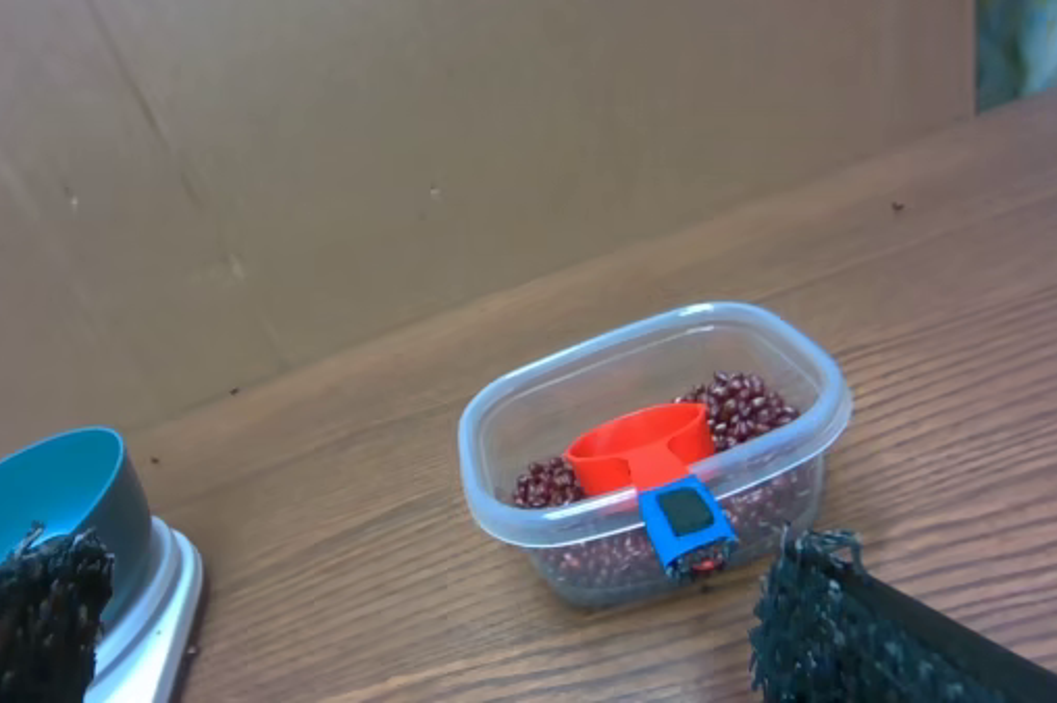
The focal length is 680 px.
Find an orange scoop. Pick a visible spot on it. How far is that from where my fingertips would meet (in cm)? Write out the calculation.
Where the fingertips would meet: pixel (440, 573), depth ≈ 9.5 cm
Orange scoop: pixel (635, 452), depth ≈ 26.9 cm
Forward = object depth - fingertip depth = 26.9 - 9.5 = 17.4 cm
Right of the fingertips ≈ 7.7 cm
Down from the fingertips ≈ 1.6 cm
Straight-line distance = √(forward² + right² + down²) = √(17.4² + 7.7² + 1.6²) = 19.1 cm
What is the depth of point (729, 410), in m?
0.319
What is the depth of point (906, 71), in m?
0.566
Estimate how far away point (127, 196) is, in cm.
57.8
